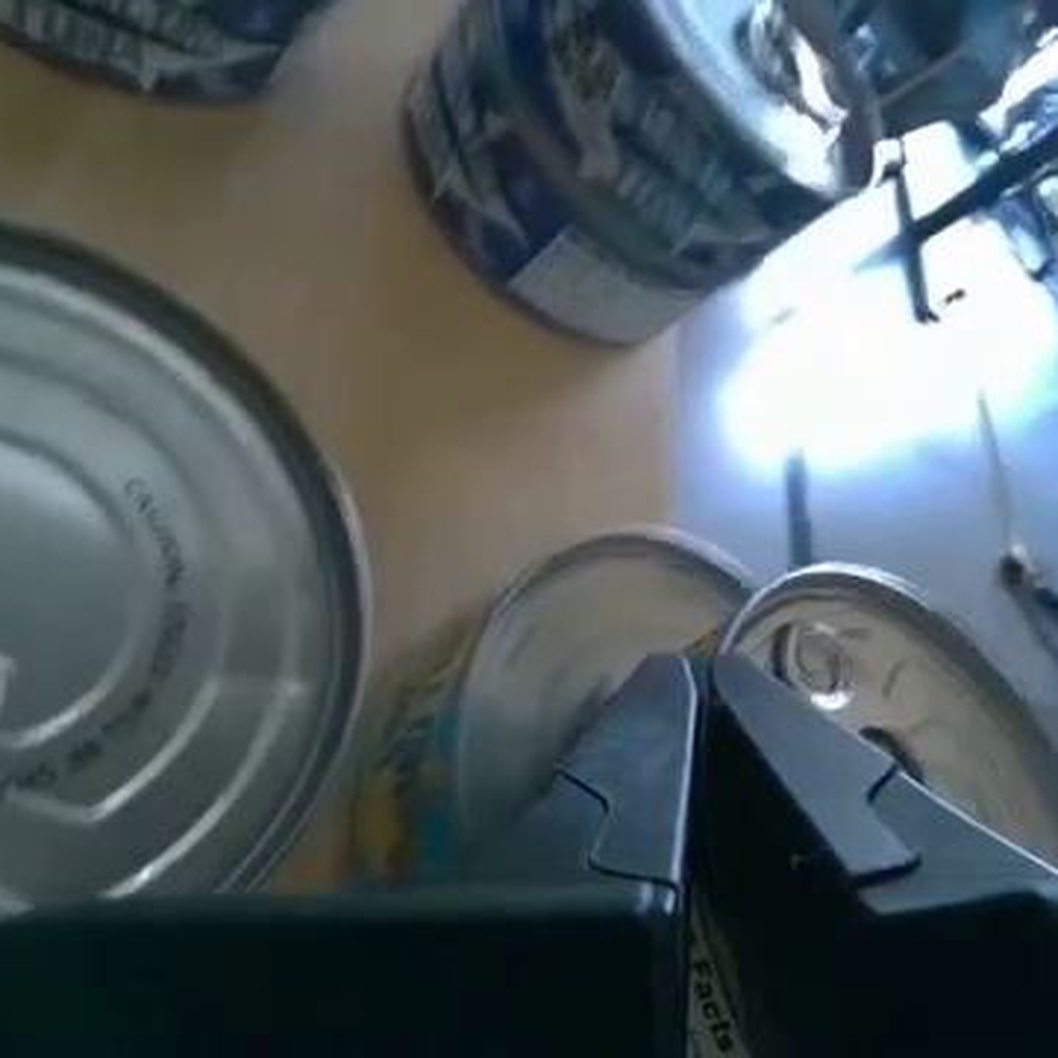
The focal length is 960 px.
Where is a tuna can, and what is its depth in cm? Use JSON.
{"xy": [630, 598], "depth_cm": 15.2}
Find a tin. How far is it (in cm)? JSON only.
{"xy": [145, 45], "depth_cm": 15.5}
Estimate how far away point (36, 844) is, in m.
0.115
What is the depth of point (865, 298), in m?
2.730
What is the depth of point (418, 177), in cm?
20.3
